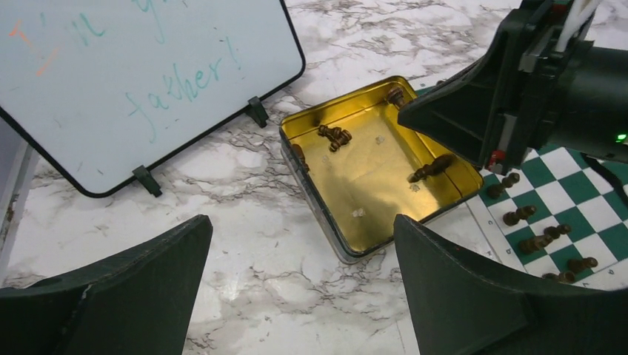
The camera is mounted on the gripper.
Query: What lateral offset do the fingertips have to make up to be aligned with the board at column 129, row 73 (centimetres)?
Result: Left by 17.6 centimetres.
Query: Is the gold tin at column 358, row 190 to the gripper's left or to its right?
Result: Right.
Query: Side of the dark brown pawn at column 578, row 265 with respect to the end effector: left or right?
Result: Right.
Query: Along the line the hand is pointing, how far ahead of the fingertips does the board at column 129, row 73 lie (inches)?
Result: 8.0 inches.
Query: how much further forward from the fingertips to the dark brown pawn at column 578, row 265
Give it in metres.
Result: 0.070 metres.
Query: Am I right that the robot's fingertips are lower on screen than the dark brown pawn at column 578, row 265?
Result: No.
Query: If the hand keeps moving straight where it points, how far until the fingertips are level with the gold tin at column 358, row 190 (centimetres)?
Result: 15.6 centimetres.
